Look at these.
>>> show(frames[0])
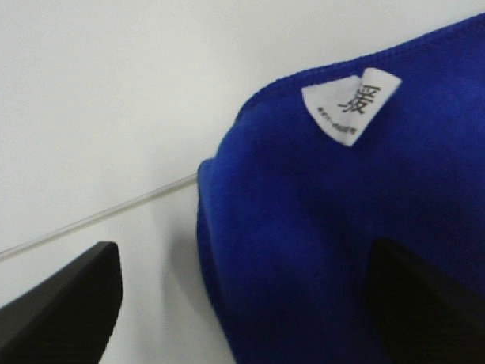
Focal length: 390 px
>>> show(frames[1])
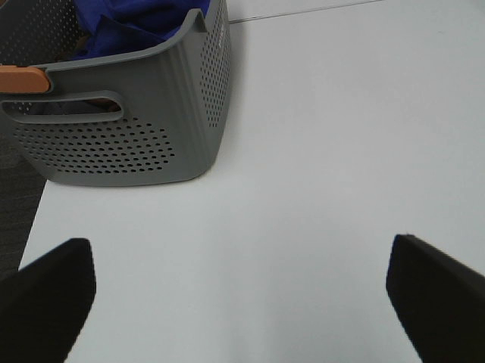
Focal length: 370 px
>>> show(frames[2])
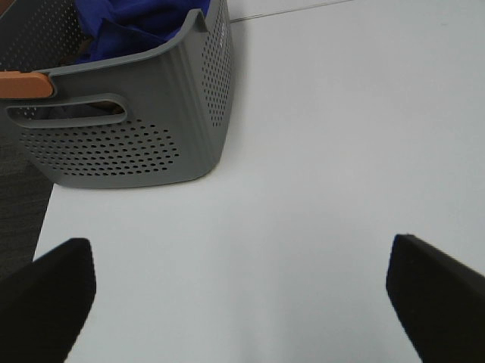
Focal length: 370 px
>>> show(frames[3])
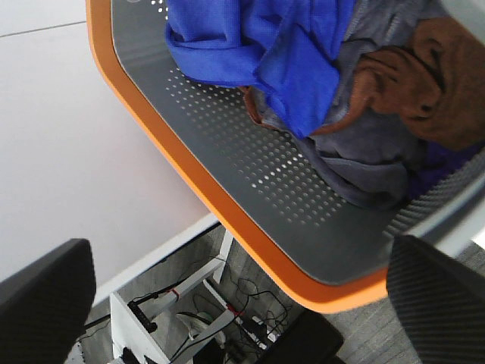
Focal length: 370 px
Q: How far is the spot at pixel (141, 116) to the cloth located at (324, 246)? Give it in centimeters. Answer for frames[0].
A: 11.3 cm
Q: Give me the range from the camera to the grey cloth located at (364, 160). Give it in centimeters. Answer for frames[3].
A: 37.5 cm
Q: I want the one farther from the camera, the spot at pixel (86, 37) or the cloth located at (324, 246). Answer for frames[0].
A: the spot at pixel (86, 37)
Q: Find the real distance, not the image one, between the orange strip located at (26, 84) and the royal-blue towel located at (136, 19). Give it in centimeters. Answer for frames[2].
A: 29.1 cm
